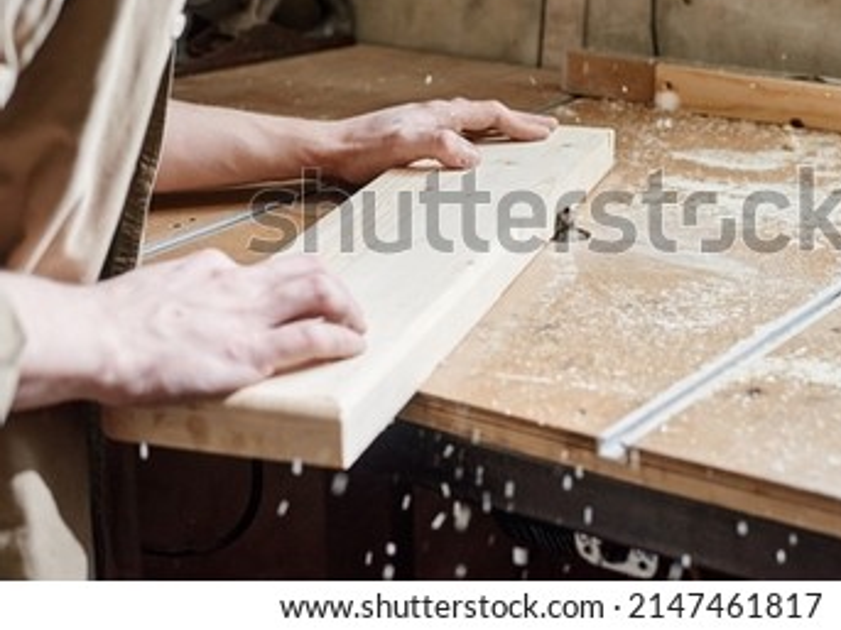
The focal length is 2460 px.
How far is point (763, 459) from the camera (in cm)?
163.3
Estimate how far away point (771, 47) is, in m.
2.51
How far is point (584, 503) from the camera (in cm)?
170.3
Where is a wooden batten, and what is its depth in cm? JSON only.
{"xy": [393, 305], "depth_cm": 178.6}
